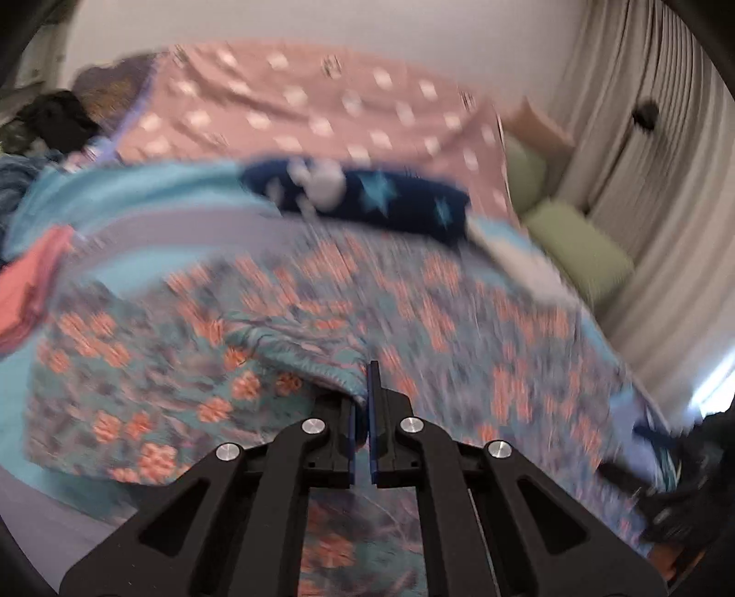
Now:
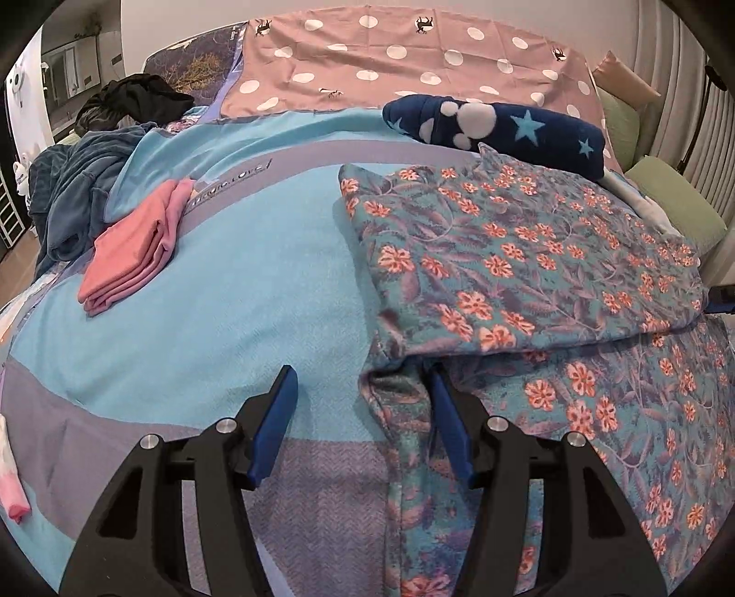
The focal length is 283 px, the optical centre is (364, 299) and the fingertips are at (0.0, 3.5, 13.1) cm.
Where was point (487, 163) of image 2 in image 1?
[302, 243]
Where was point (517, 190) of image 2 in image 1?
[325, 276]
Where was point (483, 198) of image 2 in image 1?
[267, 294]
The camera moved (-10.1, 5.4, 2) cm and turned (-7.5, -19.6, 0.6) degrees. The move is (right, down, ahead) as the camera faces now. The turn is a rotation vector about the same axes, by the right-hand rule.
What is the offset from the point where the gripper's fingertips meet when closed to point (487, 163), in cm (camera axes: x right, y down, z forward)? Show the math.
Same point in image 1: (302, 243)
Lens distortion: too large to triangulate
Depth by eye ≈ 26.4 cm
Right of the camera ≈ 13.5 cm
Down from the camera ≈ -14.9 cm
Offset = (right, down, depth) − fingertips = (13.5, -14.9, 26.4) − (0.0, 3.5, 13.1) = (13.5, -18.4, 13.3) cm
Between the fingers? no
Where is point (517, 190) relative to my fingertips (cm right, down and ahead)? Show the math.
Same point in image 1: (325, 276)
Lens distortion: too large to triangulate
Depth by eye ≈ 23.8 cm
Right of the camera ≈ 15.3 cm
Down from the camera ≈ -10.9 cm
Offset = (right, down, depth) − fingertips = (15.3, -10.9, 23.8) − (0.0, 3.5, 13.1) = (15.3, -14.4, 10.7) cm
Between the fingers? no
